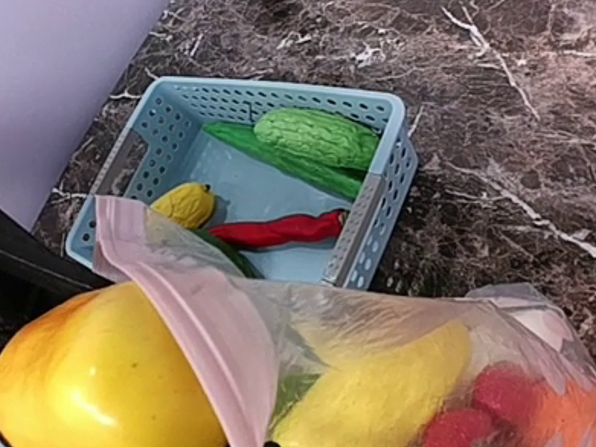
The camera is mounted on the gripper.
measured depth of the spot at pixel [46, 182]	28.6in
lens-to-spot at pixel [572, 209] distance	13.9in
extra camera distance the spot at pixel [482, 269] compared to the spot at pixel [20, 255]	8.8in
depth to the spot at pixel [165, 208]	19.2in
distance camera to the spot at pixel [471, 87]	17.1in
